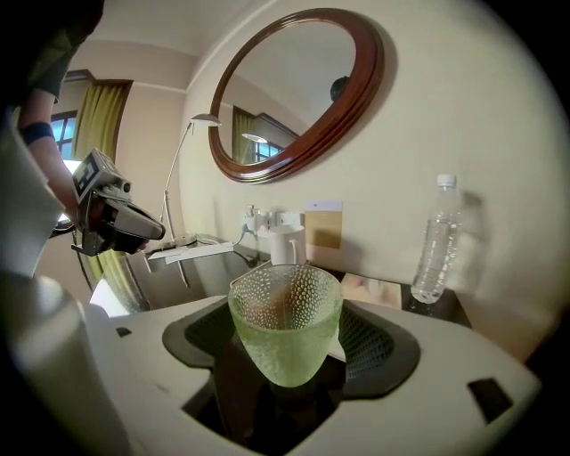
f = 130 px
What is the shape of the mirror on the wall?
The mirror is oval.
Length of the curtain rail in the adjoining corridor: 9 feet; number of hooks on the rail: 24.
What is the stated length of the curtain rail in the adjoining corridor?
The stated length of the curtain rail is 9 feet.
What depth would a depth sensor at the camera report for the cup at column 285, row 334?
5.6 centimetres
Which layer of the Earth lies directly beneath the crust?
The mantle lies directly beneath the Earth's crust.
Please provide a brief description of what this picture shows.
The picture shows a wide-angle view of a room from a gripper-mounted camera, with a greenish translucent cup in front, a plastic bottle to the right, a mirror on the wall, and a person's arm with a handheld device at the left.
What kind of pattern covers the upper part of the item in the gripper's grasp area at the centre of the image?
It is covered with a pattern of many small, pale dots.
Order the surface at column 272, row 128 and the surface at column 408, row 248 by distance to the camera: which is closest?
the surface at column 408, row 248
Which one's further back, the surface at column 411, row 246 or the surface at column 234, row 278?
the surface at column 234, row 278
